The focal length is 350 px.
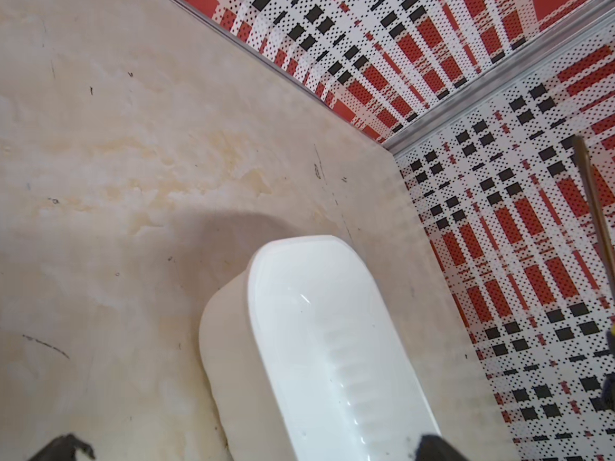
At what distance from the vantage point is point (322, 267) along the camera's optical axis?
29.8 centimetres

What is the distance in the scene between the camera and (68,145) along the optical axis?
0.683 ft

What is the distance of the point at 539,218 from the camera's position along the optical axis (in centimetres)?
72.9

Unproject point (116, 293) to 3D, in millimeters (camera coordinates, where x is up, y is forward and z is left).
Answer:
(-34, 189, 112)

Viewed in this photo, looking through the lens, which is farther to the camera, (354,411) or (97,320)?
(354,411)

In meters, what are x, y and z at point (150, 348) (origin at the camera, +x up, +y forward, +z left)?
(-0.065, 0.191, 0.092)

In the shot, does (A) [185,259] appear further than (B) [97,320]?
Yes

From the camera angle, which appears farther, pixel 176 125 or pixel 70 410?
pixel 176 125

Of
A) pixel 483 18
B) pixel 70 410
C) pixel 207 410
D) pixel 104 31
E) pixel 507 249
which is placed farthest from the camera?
pixel 507 249

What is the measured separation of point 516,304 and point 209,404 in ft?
2.204

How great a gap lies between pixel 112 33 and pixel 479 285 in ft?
2.378

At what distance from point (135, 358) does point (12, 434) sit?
6.5cm

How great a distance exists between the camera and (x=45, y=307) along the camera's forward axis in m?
0.155

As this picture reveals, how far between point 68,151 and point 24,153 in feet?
0.090

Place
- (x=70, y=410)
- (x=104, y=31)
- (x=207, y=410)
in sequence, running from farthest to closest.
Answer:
1. (x=104, y=31)
2. (x=207, y=410)
3. (x=70, y=410)

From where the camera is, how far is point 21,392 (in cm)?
13.2

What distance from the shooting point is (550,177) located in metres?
0.732

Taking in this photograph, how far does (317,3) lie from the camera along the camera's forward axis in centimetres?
52.6

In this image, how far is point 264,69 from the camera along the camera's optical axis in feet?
1.731

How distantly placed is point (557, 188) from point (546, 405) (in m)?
0.350

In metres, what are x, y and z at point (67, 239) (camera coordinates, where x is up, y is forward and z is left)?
(-0.004, 0.179, 0.136)

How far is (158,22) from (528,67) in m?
0.700

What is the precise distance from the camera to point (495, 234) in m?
0.761
